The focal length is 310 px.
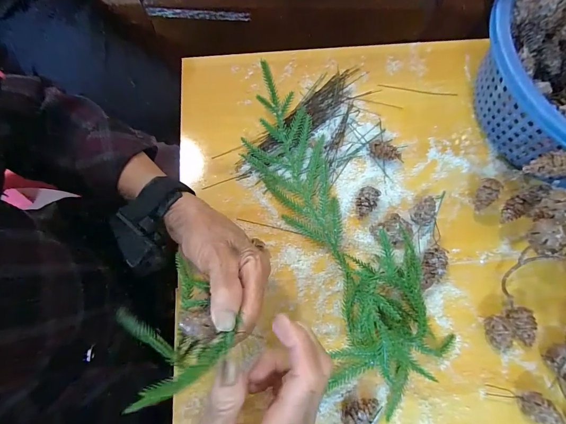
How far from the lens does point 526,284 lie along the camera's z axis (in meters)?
0.33

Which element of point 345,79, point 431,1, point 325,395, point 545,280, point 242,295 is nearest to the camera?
point 242,295

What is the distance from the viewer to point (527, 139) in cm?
31.4

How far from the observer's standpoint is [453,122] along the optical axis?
1.271 ft

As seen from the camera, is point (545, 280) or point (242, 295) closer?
point (242, 295)

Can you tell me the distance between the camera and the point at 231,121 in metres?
0.39

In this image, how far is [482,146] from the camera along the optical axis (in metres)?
0.38

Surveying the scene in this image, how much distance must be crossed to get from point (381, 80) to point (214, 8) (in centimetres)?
38.9

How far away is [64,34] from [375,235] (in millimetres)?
611

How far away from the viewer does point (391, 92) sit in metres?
0.40

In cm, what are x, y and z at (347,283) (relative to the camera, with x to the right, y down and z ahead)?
(6.7, 7.4, 32.4)

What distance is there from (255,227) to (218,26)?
514mm

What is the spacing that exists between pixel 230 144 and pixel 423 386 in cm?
32.4

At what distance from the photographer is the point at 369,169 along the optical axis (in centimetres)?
36.3

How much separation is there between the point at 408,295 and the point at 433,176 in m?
0.15

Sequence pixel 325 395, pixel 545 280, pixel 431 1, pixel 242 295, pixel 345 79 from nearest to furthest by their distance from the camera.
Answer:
pixel 242 295
pixel 325 395
pixel 545 280
pixel 345 79
pixel 431 1

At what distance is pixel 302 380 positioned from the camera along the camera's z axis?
0.19 metres

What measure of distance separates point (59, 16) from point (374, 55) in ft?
1.70

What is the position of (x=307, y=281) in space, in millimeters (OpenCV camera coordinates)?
(26, 72, 324)

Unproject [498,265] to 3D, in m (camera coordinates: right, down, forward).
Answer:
(0.230, 0.057, 0.333)

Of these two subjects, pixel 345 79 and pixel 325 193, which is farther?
pixel 345 79

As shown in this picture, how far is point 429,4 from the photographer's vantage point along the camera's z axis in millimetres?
569

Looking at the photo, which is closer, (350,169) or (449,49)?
(350,169)
